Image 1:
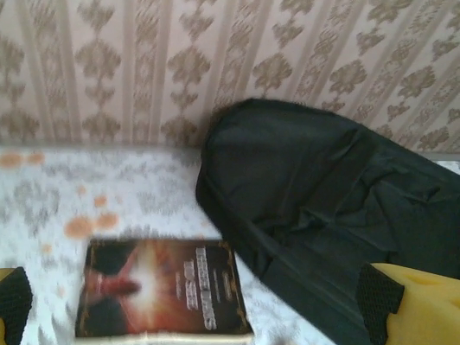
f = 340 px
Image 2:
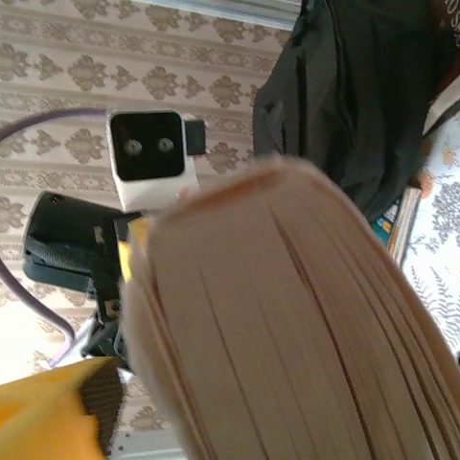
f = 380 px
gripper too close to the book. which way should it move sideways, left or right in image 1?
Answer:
right
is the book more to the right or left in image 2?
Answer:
right
